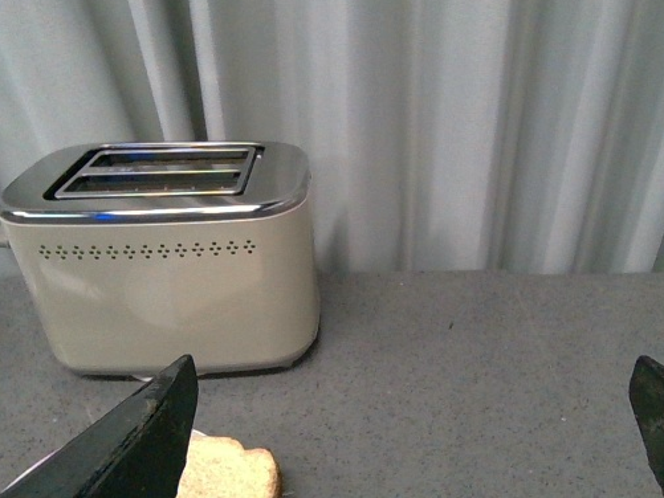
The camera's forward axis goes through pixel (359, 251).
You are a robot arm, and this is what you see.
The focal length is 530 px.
how far is the toaster from the camera along each axis (x forward, y left, z up)? give three numbers in cm.
(41.5, 15.8, -0.6)
